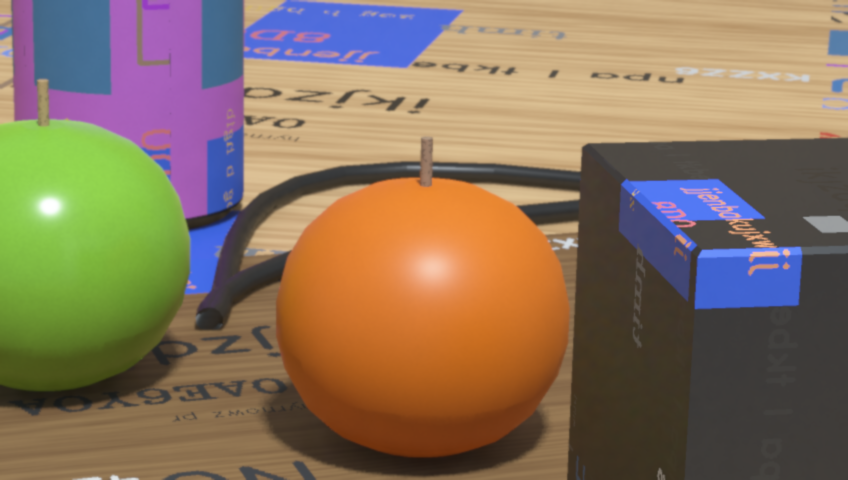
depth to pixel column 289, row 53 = 890 mm
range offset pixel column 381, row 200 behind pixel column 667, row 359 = 154 mm
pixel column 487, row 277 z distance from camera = 453 mm
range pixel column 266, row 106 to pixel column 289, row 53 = 95 mm
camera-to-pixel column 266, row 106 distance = 799 mm
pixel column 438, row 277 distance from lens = 450 mm
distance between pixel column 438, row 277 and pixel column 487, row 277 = 10 mm
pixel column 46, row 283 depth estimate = 481 mm
